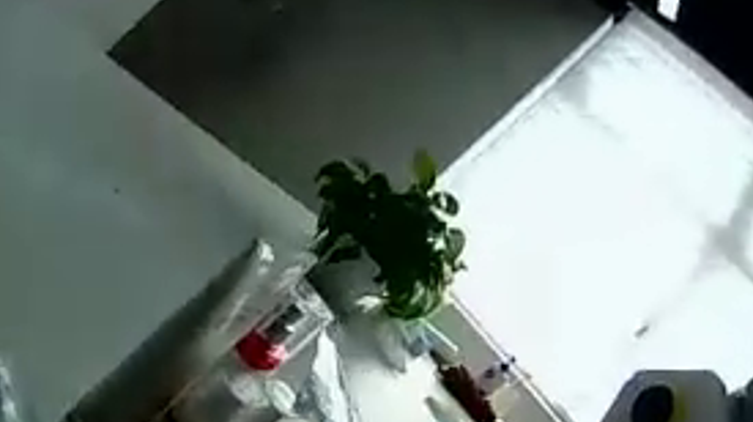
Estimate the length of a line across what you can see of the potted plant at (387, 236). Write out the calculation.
Physical size ≈ 30.7 cm
Edges: (382, 174), (395, 316)
Size in the image = √((395 - 382)² + (316 - 174)²) = 143 px
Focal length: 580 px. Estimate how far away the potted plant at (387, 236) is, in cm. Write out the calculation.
Distance from the camera = focal length · physical size / size in the image = 580 · 30.7 / 143 = 124.5 cm
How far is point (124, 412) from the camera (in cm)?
26.0
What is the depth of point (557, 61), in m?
2.814
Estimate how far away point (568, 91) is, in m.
2.809
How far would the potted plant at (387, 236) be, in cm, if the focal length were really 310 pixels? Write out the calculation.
Distance from the camera = focal length · physical size / size in the image = 310 · 30.7 / 143 = 66.6 cm
